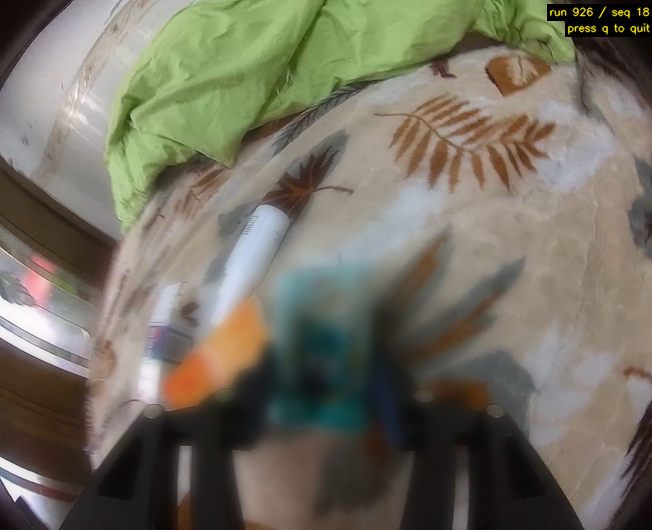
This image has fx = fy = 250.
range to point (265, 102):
0.283 m
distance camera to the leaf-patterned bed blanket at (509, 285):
0.098 m
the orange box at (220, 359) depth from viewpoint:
0.141 m
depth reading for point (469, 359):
0.097 m
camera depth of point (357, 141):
0.205 m
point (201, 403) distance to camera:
0.071 m
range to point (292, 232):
0.192 m
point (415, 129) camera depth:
0.176 m
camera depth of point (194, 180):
0.358 m
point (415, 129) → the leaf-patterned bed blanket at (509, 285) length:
0.154 m
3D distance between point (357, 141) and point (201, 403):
0.230 m
